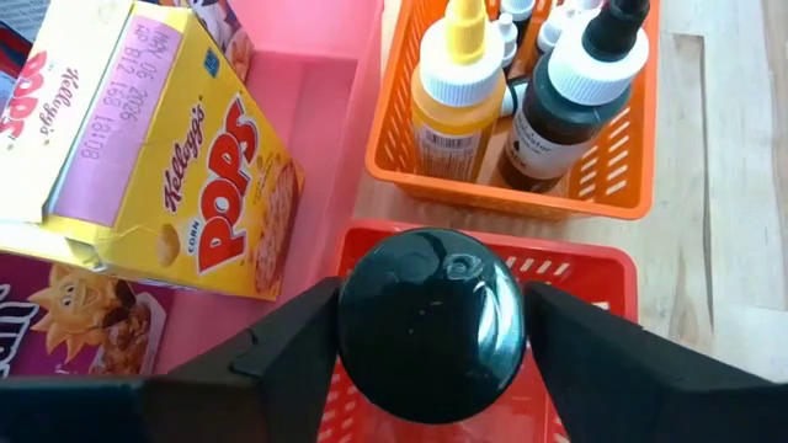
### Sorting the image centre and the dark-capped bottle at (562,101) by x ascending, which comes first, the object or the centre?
the centre

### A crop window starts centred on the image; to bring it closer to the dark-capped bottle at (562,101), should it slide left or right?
right

